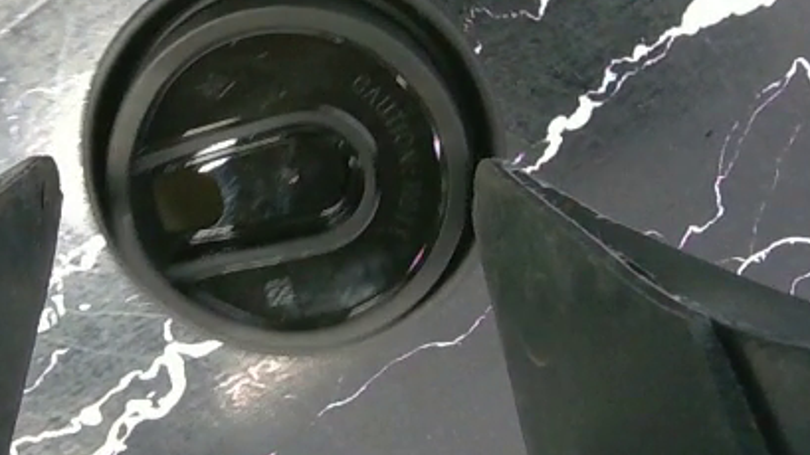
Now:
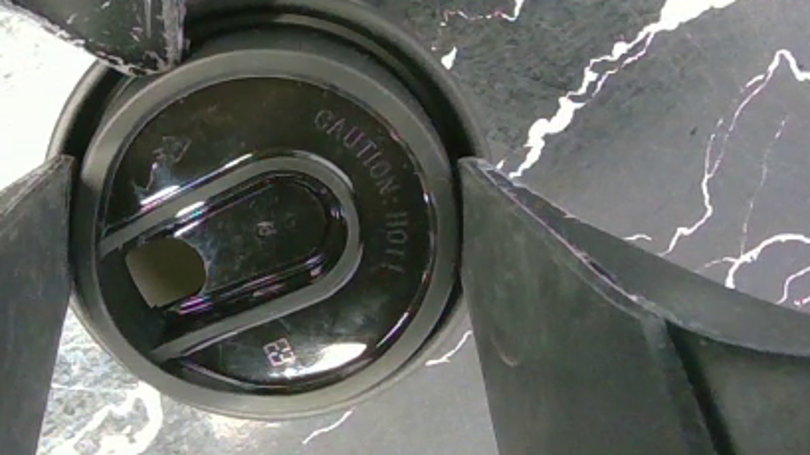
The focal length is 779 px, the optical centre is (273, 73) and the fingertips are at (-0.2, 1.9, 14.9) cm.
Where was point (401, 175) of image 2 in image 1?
[422, 147]
